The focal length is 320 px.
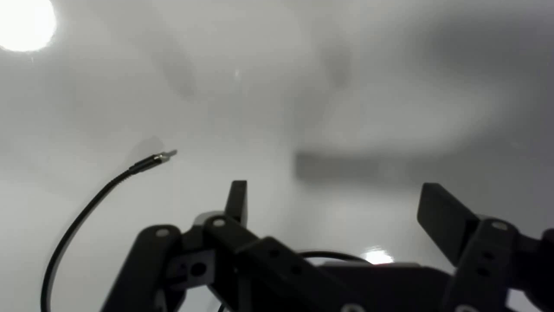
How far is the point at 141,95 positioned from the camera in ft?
0.625

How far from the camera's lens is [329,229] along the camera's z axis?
23.5 centimetres

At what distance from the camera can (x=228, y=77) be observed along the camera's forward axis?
0.625 ft

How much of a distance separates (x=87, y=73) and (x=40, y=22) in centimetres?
3.3

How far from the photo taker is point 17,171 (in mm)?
201

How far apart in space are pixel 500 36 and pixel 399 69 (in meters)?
0.064

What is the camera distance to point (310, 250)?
240 millimetres

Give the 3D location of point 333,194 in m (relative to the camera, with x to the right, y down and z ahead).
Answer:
(0.039, 0.026, 0.225)

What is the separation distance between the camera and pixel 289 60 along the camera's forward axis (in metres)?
0.190

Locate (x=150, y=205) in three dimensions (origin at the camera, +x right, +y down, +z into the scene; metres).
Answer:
(-0.087, 0.033, 0.217)

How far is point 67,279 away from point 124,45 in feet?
0.573

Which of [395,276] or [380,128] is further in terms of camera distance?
[380,128]

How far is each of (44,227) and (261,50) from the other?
7.39 inches

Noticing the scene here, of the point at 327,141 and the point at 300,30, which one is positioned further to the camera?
the point at 327,141

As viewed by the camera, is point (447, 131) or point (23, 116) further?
point (447, 131)

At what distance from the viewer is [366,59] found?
0.194m

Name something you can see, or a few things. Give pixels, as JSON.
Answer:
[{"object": "cable", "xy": [331, 255]}]

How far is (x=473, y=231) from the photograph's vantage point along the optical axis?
12.0 cm
